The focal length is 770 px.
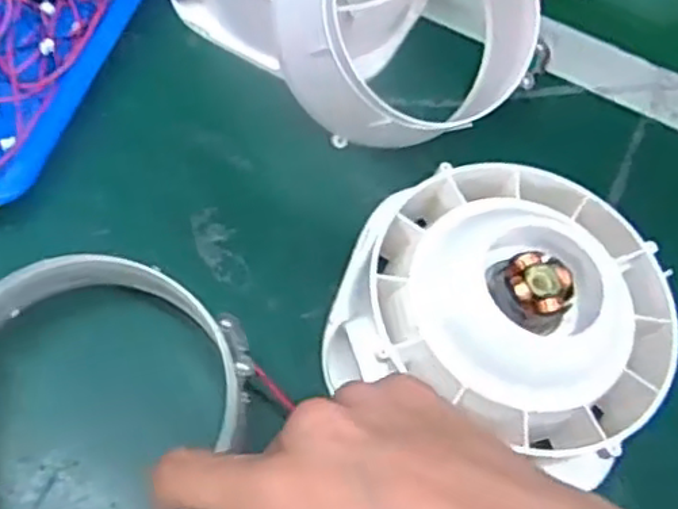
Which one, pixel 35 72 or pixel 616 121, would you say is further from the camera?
pixel 616 121

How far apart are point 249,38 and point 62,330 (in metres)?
0.195

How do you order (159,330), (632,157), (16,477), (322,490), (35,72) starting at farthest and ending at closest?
(632,157), (35,72), (159,330), (16,477), (322,490)

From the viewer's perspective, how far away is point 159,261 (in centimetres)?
35.4

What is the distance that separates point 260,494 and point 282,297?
14.9 centimetres

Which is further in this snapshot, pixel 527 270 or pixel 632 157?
pixel 632 157

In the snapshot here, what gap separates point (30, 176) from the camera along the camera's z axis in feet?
1.135

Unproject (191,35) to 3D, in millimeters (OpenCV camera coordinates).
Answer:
(-84, -123, 419)

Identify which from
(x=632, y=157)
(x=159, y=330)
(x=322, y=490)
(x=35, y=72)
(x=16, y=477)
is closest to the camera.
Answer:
(x=322, y=490)

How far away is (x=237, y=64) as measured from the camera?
0.417 meters

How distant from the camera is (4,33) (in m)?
0.380

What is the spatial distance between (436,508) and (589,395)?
0.126m

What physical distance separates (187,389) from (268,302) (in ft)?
0.191

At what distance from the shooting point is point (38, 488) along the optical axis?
0.309 metres

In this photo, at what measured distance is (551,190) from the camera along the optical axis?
0.368 m

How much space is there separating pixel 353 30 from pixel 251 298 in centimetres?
14.8

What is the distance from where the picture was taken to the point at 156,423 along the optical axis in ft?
1.095

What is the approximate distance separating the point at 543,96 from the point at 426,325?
7.59 inches

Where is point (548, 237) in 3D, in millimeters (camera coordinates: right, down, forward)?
(85, -8, 340)

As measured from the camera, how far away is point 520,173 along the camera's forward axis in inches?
14.49

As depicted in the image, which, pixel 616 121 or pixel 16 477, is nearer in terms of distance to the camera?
pixel 16 477

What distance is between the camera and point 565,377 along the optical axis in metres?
0.333

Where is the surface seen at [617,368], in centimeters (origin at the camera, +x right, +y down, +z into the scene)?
(11.0, 4.6, 33.7)
